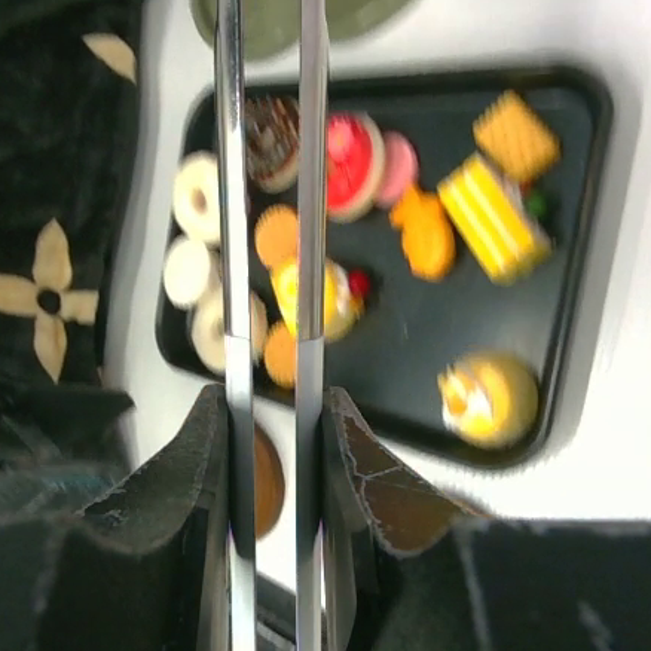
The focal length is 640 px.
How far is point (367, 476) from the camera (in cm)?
9.2
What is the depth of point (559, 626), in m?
0.031
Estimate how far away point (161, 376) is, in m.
0.592
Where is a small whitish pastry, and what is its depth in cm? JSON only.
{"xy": [488, 390], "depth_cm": 36.1}
